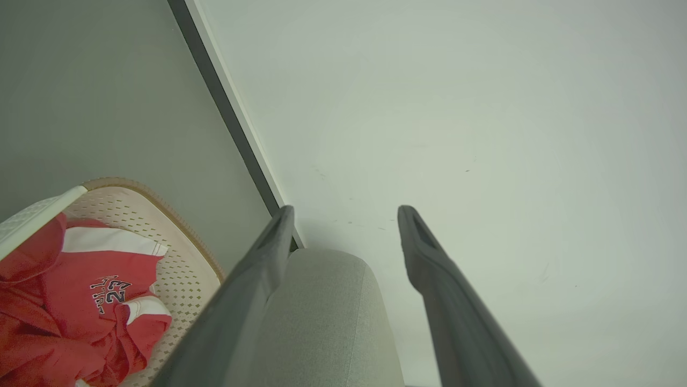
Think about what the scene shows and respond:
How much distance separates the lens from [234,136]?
0.665 m

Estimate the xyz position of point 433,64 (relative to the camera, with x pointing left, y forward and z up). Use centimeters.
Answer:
(-18.1, 52.2, 28.5)

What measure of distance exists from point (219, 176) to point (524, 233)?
0.809 meters

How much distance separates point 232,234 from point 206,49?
451 mm

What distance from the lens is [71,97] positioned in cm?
37.3

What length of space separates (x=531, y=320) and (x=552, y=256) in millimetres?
271

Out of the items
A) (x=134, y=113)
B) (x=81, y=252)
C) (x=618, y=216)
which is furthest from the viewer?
(x=618, y=216)

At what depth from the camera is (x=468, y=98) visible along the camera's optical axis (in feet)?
1.799

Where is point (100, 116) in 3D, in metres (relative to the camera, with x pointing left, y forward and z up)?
(0.412, 0.414, 0.148)

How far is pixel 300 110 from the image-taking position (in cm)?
61.1

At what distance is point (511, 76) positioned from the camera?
0.513m

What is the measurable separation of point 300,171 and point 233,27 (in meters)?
0.350

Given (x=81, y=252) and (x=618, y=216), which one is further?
(x=618, y=216)

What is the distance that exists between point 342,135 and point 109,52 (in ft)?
1.529

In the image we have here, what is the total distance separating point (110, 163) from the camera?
0.428 m

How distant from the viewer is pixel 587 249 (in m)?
0.645

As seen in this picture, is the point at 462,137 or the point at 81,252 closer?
the point at 81,252

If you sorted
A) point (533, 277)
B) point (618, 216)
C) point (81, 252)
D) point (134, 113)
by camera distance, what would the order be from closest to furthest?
point (81, 252), point (134, 113), point (618, 216), point (533, 277)

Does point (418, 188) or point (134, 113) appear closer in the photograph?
point (134, 113)

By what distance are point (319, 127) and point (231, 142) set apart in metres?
0.264

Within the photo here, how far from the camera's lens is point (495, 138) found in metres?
0.587

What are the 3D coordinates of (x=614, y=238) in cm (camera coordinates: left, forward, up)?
(-66.3, 60.7, -8.6)

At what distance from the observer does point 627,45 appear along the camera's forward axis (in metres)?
0.448
